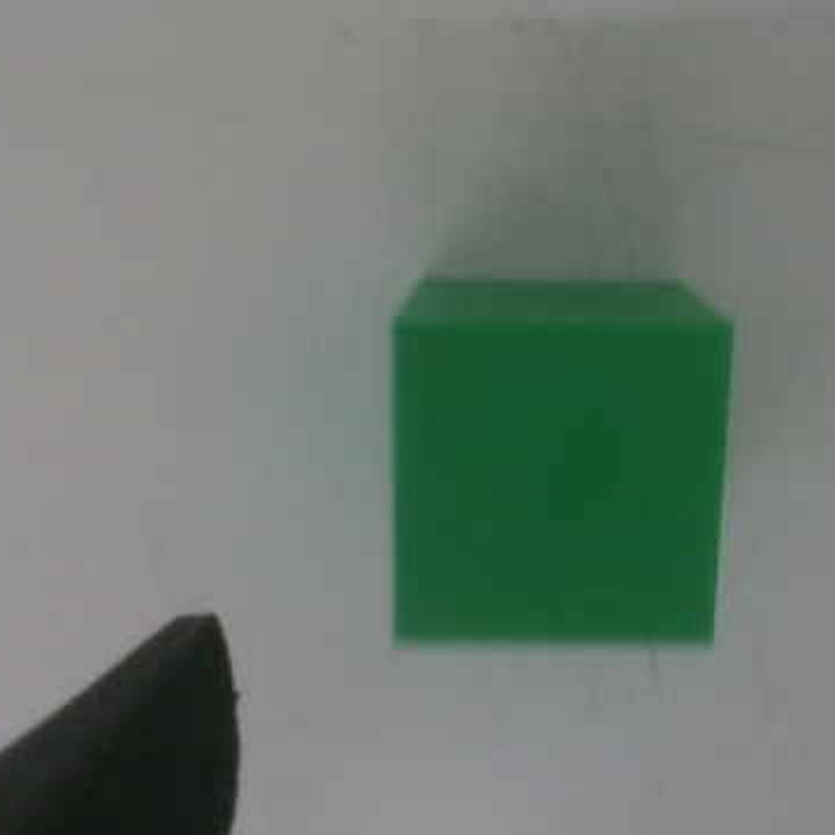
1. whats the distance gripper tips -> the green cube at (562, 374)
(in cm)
4.9 cm.
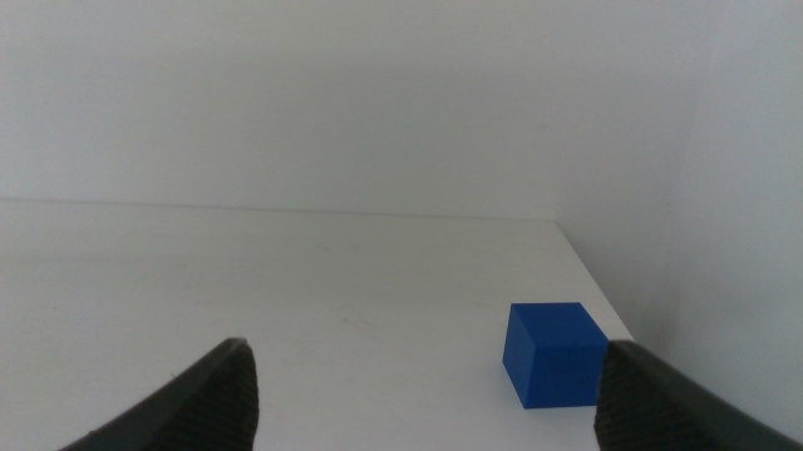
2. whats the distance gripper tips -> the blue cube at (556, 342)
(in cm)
26.0 cm.
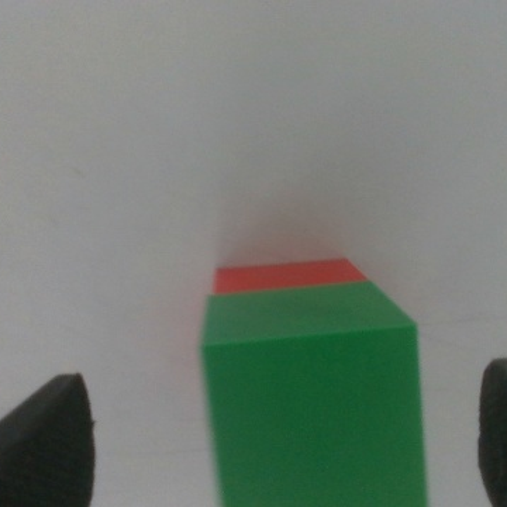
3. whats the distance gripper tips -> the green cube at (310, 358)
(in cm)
2.0 cm.
